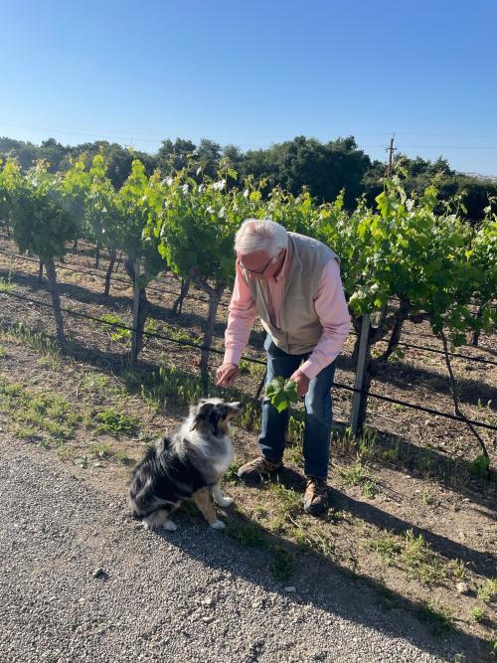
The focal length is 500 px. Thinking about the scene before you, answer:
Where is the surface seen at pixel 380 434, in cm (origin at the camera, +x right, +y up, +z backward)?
(145, -114, -552)

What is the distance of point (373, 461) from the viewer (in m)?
4.87

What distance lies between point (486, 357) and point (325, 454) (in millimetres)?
5921

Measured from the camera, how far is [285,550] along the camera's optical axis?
3.50 metres

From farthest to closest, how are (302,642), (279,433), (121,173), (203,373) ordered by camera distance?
(121,173) > (203,373) > (279,433) > (302,642)

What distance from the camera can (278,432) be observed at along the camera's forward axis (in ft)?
13.9

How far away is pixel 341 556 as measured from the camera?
11.5 feet

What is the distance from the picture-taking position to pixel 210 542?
3566 millimetres

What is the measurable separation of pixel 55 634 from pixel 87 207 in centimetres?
601

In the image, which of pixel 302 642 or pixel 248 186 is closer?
pixel 302 642

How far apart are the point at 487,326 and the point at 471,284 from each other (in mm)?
455

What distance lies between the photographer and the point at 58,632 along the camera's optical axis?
2.77 m

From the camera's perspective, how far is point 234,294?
153 inches

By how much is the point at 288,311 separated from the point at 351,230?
2.97 metres

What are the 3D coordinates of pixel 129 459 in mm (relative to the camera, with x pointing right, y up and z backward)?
(-1077, -1163, -4555)

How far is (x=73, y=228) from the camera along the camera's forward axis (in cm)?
767

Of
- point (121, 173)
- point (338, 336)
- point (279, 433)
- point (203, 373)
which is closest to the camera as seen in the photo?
point (338, 336)

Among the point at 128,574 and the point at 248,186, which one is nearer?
the point at 128,574

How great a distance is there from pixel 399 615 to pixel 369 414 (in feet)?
10.3

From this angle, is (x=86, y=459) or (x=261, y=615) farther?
(x=86, y=459)

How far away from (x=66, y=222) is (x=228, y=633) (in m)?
6.38

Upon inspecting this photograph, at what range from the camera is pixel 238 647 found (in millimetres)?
2730

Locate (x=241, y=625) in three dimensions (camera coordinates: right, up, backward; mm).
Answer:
(-43, -1684, -2873)
